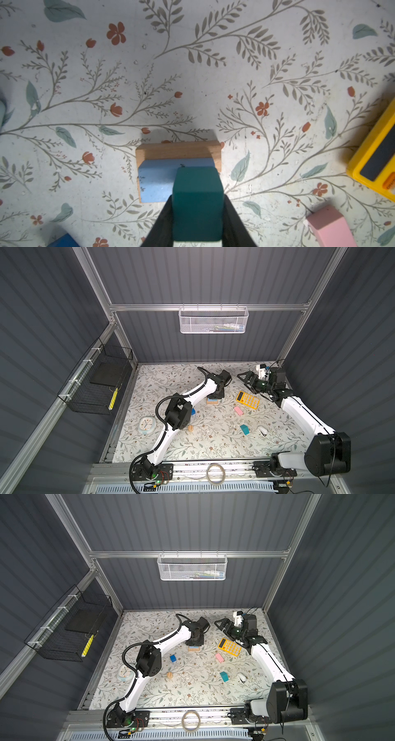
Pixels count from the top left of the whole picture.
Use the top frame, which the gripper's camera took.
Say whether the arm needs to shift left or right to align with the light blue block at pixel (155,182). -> left
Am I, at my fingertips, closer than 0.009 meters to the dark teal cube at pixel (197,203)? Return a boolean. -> False
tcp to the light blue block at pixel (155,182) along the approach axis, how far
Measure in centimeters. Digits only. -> 1.7
